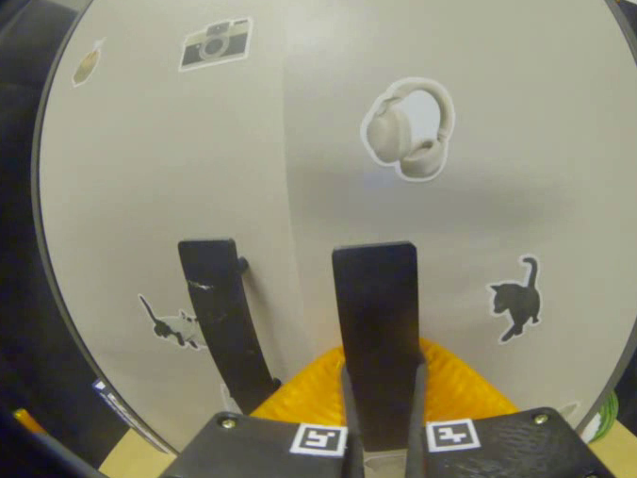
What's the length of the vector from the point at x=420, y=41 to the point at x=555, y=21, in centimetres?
It comes to 8.6 cm.

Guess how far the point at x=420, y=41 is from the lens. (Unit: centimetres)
Looks like 10.2 cm.

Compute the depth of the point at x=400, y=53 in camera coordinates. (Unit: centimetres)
That's 10.6 cm.

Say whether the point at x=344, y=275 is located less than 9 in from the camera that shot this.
Yes

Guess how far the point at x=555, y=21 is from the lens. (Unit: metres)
It's roughly 0.081 m from the lens.

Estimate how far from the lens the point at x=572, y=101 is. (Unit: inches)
It's roughly 3.7 in from the lens.

